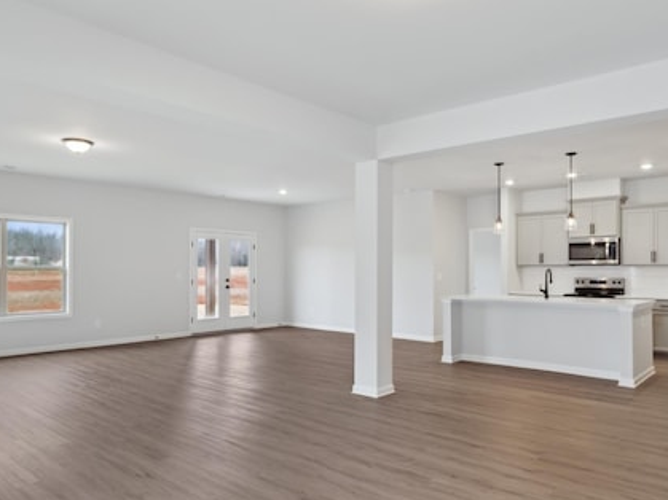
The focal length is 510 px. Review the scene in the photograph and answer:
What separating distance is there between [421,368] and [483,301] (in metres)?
1.28

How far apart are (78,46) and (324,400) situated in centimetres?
366

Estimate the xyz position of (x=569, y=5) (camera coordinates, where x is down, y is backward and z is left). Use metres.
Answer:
(-1.37, -2.92, -1.33)

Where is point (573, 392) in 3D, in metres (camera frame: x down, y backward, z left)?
(1.52, -5.34, -2.54)

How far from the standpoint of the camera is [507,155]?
6428 millimetres

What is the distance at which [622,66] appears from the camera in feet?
12.2

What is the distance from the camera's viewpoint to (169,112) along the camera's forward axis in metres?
3.69

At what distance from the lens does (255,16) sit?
3078mm

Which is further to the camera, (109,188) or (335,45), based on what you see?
(109,188)

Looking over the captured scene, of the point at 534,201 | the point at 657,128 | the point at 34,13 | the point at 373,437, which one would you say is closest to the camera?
the point at 34,13

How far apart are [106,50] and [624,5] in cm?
306

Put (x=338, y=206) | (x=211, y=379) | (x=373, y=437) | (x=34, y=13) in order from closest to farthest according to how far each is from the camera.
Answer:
(x=34, y=13) < (x=373, y=437) < (x=211, y=379) < (x=338, y=206)

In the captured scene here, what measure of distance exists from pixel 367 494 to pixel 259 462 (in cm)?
88

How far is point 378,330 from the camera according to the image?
5.22 metres

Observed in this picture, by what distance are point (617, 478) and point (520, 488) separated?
67cm

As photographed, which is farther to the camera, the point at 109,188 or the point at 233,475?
the point at 109,188

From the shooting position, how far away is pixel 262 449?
371 centimetres

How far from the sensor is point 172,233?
9.81m

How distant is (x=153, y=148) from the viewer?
20.8 ft

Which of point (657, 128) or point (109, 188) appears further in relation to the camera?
point (109, 188)

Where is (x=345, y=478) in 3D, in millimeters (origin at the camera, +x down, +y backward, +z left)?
(1458, -3193, -72)

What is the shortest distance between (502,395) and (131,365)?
4.86 meters

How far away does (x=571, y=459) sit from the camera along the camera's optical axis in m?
3.47
